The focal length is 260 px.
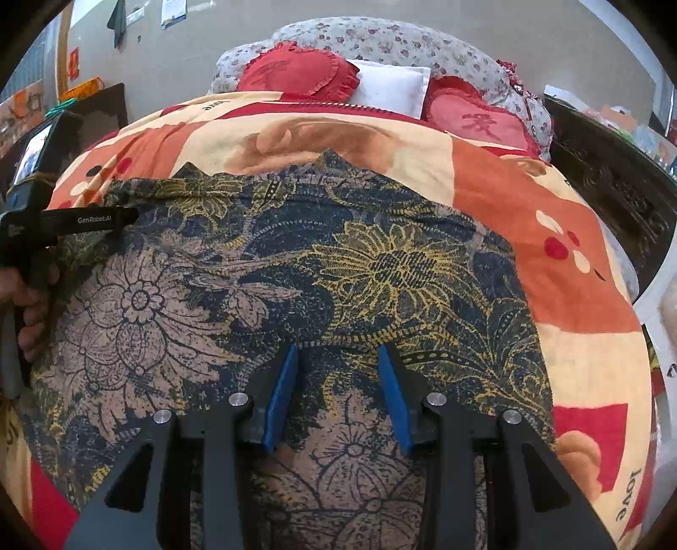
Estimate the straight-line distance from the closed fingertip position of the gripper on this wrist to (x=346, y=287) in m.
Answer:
0.036

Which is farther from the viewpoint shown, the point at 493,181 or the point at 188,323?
the point at 493,181

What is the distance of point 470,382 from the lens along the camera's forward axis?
0.112 m

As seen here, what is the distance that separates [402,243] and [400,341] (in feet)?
0.209

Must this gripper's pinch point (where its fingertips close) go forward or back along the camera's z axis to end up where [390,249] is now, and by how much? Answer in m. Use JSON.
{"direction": "forward", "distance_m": 0.023}

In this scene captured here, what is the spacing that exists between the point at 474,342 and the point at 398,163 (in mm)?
161

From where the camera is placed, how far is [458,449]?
57 mm

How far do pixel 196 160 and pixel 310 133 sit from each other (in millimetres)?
127

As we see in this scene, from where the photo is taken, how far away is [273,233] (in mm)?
166

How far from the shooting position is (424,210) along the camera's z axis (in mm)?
175

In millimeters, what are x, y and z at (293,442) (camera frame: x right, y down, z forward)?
(-18, 63, 89)

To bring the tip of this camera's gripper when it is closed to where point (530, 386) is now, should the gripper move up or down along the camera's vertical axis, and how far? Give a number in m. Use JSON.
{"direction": "down", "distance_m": 0.020}

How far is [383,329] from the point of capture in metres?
0.122

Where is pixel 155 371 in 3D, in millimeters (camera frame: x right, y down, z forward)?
(-88, 41, 97)

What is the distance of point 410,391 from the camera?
0.280 ft

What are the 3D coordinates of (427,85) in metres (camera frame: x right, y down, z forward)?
(0.274, -0.617, 0.601)

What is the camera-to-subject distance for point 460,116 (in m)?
0.598

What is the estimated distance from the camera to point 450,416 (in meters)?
0.070

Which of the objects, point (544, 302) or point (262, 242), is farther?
point (544, 302)

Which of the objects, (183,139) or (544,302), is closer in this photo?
(544,302)

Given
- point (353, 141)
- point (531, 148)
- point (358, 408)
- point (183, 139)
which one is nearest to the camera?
point (358, 408)

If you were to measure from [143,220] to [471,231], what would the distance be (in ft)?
0.905

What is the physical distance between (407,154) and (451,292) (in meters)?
0.149

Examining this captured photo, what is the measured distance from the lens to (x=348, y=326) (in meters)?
0.121

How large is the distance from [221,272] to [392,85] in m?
0.749

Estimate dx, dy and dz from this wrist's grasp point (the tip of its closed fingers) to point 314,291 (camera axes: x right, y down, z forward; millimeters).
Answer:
(-14, -33, 5)

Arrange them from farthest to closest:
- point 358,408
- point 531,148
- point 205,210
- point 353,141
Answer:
point 531,148, point 353,141, point 205,210, point 358,408
